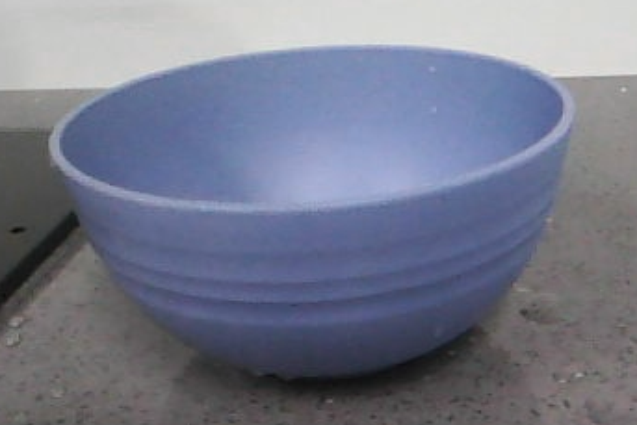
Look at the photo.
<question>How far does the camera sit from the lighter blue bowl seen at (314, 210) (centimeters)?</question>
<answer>20.3</answer>
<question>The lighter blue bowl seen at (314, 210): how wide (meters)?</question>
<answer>0.124</answer>
